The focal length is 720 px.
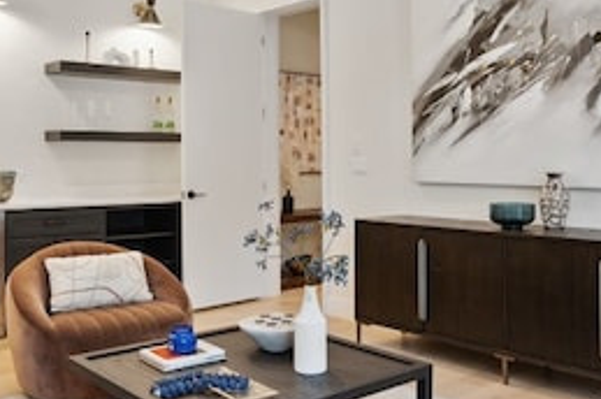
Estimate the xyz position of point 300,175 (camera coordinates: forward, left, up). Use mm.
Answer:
(7108, -11, 251)

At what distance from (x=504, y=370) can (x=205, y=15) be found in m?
3.38

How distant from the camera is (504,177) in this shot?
4.14 meters

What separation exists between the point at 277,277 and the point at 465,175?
221cm

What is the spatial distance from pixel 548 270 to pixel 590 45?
47.5 inches

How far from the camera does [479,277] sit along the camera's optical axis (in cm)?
381

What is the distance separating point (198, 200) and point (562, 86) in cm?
282

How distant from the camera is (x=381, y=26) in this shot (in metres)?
4.88

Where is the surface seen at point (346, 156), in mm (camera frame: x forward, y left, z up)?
(5168, -340, 316)

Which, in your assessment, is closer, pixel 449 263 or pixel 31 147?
pixel 449 263

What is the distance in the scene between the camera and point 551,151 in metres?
3.91

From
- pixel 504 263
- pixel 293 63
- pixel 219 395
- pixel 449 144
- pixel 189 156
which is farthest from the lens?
pixel 293 63

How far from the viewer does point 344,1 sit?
16.8 ft

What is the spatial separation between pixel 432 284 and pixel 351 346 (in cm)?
130

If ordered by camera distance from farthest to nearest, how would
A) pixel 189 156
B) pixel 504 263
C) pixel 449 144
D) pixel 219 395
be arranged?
pixel 189 156
pixel 449 144
pixel 504 263
pixel 219 395

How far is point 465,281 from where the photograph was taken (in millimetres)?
3881

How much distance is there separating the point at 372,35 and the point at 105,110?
2.28 m

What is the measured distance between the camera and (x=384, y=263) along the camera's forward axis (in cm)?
431

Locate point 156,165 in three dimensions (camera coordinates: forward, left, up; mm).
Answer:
(6197, 1210, 298)

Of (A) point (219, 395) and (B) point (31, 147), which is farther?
(B) point (31, 147)

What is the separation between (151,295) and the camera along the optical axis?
154 inches

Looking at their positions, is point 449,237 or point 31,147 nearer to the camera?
point 449,237

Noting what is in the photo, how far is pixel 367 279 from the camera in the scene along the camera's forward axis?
14.5ft
